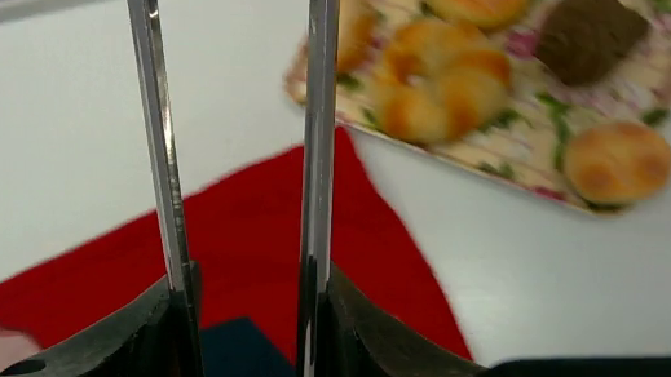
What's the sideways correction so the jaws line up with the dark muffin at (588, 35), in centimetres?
Right: 24.3 cm

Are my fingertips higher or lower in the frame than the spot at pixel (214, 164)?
Lower

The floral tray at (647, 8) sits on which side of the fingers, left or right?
Right

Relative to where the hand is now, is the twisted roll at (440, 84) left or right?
Right

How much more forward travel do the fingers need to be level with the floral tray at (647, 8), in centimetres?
30.7 cm

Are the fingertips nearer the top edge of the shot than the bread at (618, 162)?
No

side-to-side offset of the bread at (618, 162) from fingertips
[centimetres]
Right: 24.6 cm

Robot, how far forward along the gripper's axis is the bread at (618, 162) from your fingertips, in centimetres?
16.6 cm

